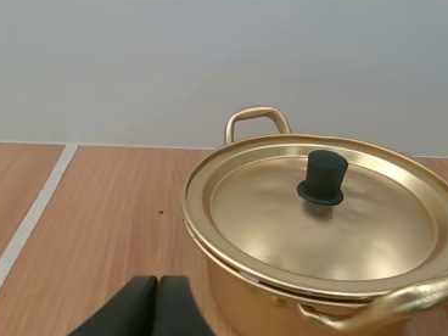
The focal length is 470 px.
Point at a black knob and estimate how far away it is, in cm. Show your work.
Pixel: (328, 167)
Endpoints: (316, 203), (333, 152)
Size in pixels = √((333 − 316)² + (203 − 152)²) = 54 px
True size ≈ 3.1 cm
Depth = focal length × true size / size in pixels = 470 × 3.1 / 54 = 27.0 cm
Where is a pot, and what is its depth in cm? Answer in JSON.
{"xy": [330, 238], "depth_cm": 25.4}
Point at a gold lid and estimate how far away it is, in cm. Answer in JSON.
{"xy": [401, 229], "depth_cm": 26.5}
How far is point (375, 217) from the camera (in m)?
0.27
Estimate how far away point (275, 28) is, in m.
0.43
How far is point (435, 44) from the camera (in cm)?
43.7
